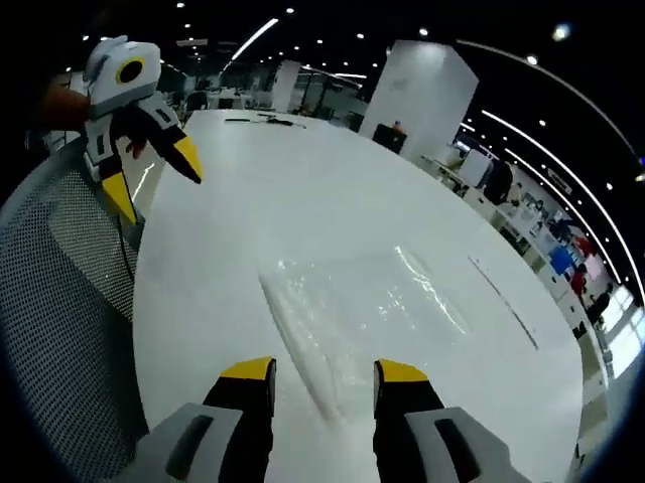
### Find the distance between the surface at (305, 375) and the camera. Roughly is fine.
149 millimetres

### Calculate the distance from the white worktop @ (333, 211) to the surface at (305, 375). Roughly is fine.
250 millimetres

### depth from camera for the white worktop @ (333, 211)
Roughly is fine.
335 millimetres

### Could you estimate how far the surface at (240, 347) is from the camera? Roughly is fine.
151 millimetres

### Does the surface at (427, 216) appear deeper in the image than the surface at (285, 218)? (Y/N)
Y

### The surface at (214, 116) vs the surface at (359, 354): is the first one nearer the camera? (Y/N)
N

